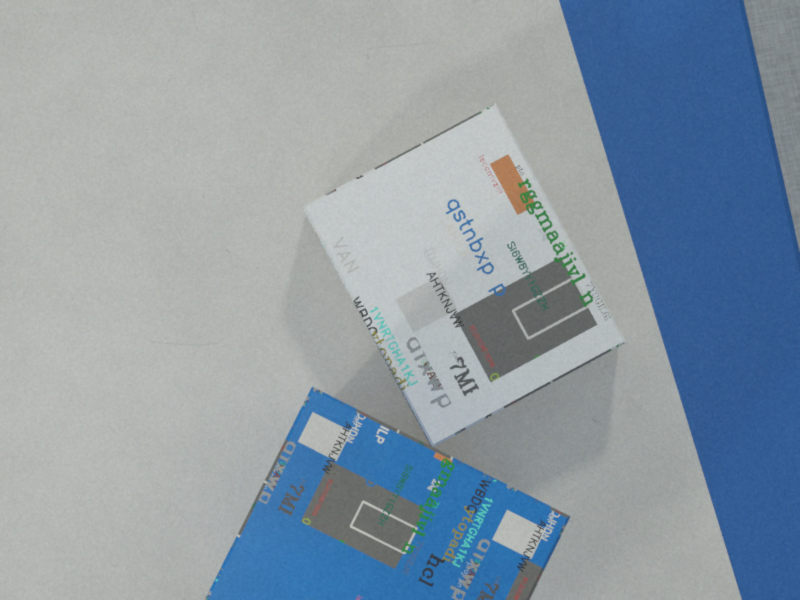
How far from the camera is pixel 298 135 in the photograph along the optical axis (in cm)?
75.3

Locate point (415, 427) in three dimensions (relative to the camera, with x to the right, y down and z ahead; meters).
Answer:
(0.005, 0.042, 0.748)

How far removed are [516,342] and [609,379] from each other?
0.043 meters

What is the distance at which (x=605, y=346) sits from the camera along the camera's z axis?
28.49 inches

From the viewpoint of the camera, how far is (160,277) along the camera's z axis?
2.462 ft

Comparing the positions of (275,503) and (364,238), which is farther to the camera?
(364,238)

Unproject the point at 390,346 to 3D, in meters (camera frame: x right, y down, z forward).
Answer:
(-0.003, 0.015, 0.723)

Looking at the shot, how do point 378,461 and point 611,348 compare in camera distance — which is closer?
point 378,461

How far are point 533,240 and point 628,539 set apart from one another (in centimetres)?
10.5

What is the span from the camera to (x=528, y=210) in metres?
0.726

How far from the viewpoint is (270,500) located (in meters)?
0.550

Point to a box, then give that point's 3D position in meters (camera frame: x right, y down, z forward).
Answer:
(463, 275), at (0.020, -0.008, 0.725)

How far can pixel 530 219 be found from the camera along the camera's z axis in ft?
2.382

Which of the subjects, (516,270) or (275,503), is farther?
(516,270)

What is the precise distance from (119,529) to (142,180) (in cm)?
11.6

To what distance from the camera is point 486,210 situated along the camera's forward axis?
726mm

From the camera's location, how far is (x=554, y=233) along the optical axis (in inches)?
28.57

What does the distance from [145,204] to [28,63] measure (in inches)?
2.42
